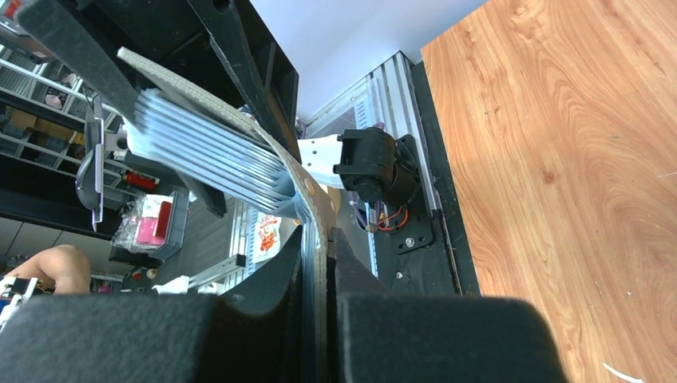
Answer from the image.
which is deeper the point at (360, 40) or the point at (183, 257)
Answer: point at (183, 257)
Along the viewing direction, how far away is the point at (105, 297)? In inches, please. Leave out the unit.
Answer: 1.3
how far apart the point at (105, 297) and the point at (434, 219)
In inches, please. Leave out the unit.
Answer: 19.5
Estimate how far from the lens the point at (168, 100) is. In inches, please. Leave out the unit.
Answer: 5.6
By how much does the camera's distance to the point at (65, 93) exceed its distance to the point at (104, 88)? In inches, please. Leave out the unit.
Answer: 132.5
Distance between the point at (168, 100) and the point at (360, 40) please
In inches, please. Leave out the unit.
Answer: 23.3
